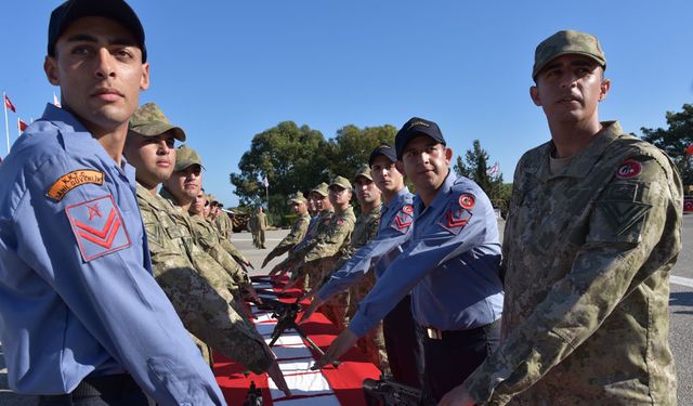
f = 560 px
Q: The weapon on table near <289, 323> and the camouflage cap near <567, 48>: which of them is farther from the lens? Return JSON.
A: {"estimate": "weapon on table"}
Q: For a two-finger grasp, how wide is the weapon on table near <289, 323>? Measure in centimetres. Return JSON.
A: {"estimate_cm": 22.7}
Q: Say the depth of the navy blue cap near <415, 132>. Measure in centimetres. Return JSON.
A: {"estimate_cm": 232.6}
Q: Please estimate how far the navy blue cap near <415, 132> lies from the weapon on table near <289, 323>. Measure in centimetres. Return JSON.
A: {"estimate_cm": 107.7}
